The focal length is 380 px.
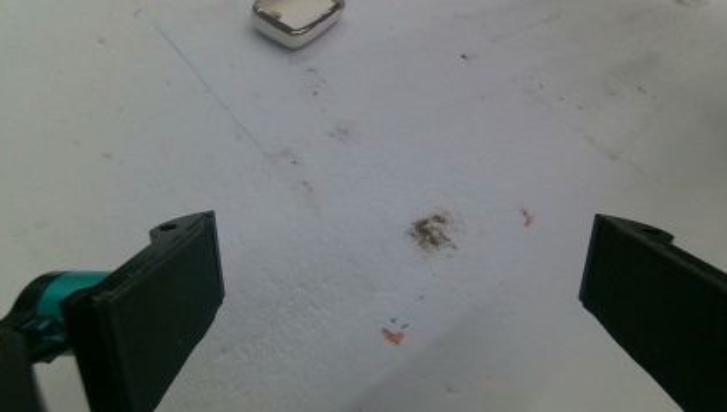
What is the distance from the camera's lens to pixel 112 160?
17.5 centimetres

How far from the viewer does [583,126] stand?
254 millimetres

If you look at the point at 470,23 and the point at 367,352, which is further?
the point at 470,23

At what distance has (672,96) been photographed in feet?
0.977

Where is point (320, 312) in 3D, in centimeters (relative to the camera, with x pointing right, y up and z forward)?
(-1.7, -4.3, 15.2)

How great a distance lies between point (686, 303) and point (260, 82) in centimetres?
21.5

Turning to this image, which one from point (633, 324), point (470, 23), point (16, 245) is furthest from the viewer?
point (470, 23)

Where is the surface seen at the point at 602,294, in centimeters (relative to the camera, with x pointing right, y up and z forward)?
(5.8, -2.1, 9.1)

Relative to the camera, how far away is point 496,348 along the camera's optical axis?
0.512ft

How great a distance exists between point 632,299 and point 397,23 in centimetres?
26.1

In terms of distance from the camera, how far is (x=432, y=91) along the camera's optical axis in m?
0.245

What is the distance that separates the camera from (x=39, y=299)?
0.067 metres

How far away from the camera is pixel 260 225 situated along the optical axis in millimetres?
169

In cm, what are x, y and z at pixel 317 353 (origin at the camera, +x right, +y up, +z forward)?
(-1.8, -5.6, 14.3)

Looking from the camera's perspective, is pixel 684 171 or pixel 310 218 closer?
pixel 310 218

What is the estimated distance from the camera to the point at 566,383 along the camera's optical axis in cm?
15.3

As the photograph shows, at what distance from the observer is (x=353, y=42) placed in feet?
0.856

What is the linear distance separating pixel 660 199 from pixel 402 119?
0.535ft

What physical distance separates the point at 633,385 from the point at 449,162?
0.131m

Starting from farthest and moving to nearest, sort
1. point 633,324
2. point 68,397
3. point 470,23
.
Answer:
point 470,23 → point 68,397 → point 633,324

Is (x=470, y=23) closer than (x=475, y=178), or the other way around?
(x=475, y=178)

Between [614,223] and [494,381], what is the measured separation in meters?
0.090

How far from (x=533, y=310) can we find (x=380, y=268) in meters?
0.072
